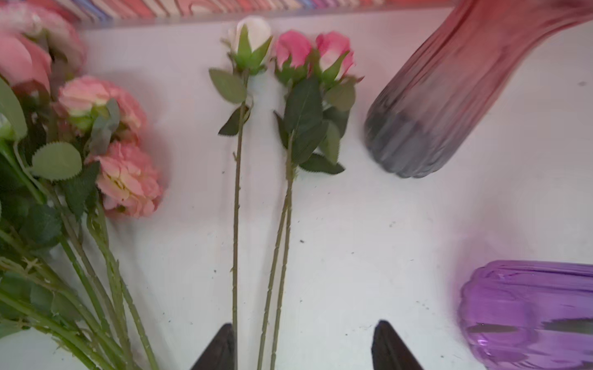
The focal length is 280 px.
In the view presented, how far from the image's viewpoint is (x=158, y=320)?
259 millimetres

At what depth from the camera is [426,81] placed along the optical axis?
0.748ft

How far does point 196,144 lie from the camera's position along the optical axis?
1.051 ft

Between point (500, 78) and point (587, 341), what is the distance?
17.3 centimetres

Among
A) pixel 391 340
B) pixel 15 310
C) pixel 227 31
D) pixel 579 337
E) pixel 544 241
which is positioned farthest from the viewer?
pixel 227 31

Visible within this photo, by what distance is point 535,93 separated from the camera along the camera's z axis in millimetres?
390

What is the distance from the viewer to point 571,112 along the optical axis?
384 mm

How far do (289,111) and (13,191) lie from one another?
10.63 inches

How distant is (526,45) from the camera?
0.566 feet

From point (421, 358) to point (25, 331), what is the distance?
1.182ft

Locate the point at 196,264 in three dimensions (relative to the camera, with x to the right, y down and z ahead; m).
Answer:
(-0.098, 0.073, 0.277)

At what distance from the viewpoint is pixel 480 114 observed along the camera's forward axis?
0.755 feet

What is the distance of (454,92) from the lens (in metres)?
0.217

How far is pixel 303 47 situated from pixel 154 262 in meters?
0.272

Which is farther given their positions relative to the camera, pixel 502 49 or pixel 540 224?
pixel 540 224

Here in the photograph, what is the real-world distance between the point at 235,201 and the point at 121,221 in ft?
0.373

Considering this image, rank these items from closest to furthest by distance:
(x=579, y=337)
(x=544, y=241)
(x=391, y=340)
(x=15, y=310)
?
1. (x=391, y=340)
2. (x=579, y=337)
3. (x=15, y=310)
4. (x=544, y=241)

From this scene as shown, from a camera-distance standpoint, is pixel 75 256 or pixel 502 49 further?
pixel 75 256

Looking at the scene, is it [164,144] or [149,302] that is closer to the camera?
[149,302]

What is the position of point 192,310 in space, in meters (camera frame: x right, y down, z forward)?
(-0.097, 0.110, 0.264)

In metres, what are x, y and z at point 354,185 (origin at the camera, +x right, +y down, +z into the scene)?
(0.067, 0.000, 0.320)

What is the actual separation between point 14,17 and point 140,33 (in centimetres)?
11.8

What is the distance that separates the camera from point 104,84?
0.257 meters
